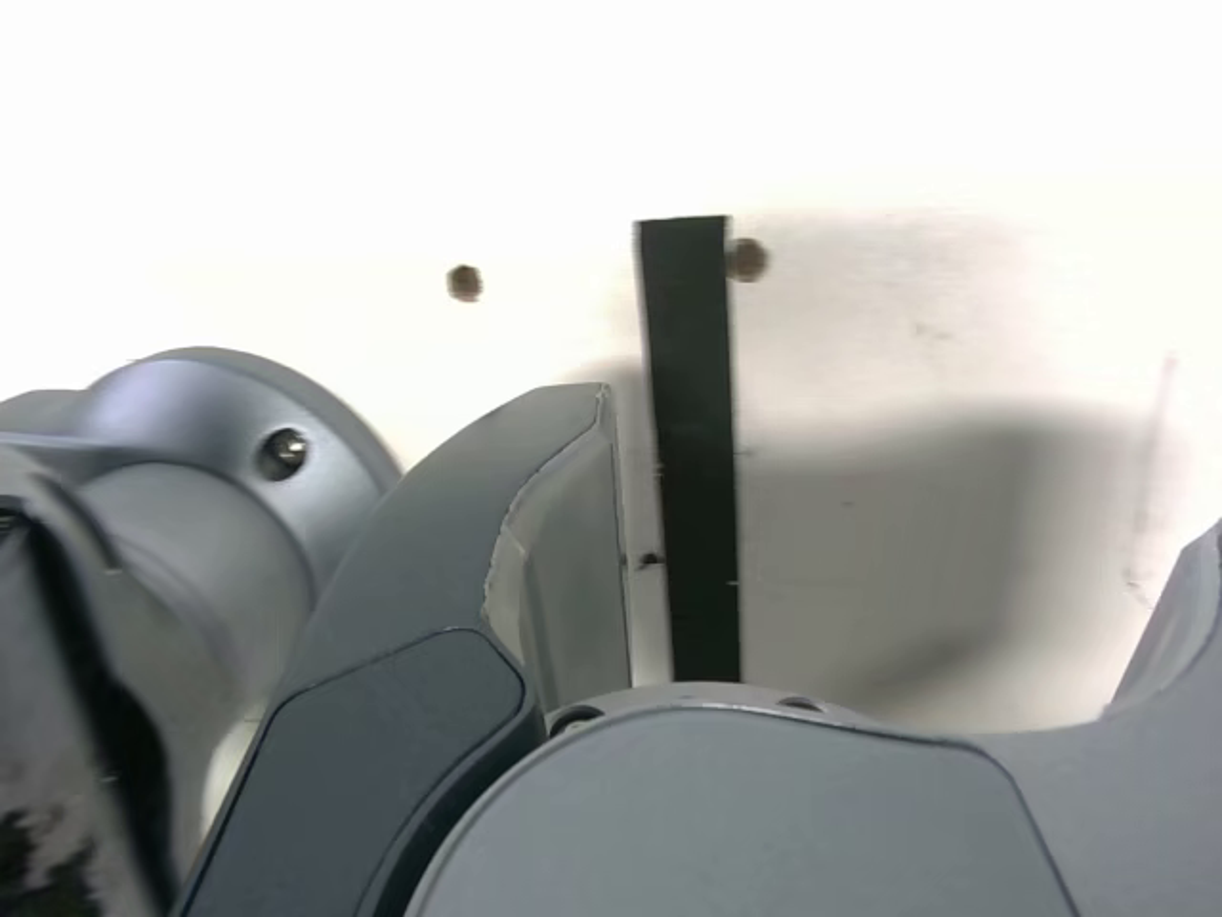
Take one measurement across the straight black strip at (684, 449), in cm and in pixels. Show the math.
Physical size ≈ 1.8 cm
Edge pixels: (658, 451), (733, 448)
Size in the image = sqrt((733 - 658)^2 + (451 - 448)^2) = 75 px
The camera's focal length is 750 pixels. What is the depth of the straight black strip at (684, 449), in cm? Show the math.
Depth = focal length * physical size / size in the image = 750 * 1.8 / 75 = 18.0 cm
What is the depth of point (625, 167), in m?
0.16
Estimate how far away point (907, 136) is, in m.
0.15
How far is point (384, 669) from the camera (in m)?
0.07
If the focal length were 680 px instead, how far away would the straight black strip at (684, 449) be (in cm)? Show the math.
Depth = focal length * physical size / size in the image = 680 * 1.8 / 75 = 16.3 cm
